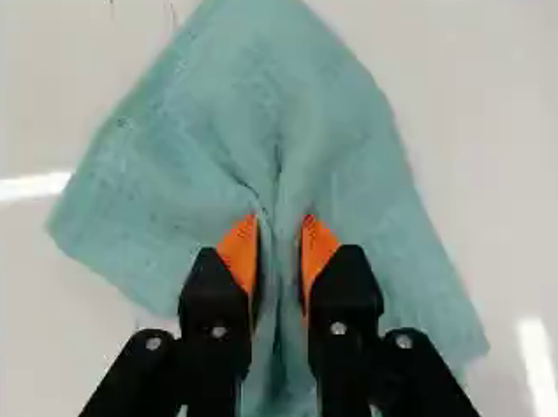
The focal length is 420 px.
- Depth reading at the surface at column 379, row 190?
- about 0.207 metres
- Find out if the surface at column 551, row 53 is farther than 0.45 metres from the camera
Write 1 for yes and 0 for no.
- 0
- How far into the scene is the surface at column 161, row 129, counting from the camera?
- about 0.210 metres
- Camera distance of the surface at column 180, row 203?
- about 0.202 metres
- I'd like the distance from the camera to the surface at column 287, row 90.
- about 0.206 metres
- Camera distance of the surface at column 543, row 41?
- about 0.221 metres
- Tell me how far into the scene the surface at column 470, row 245 sits, measured from the camera.
- about 0.215 metres
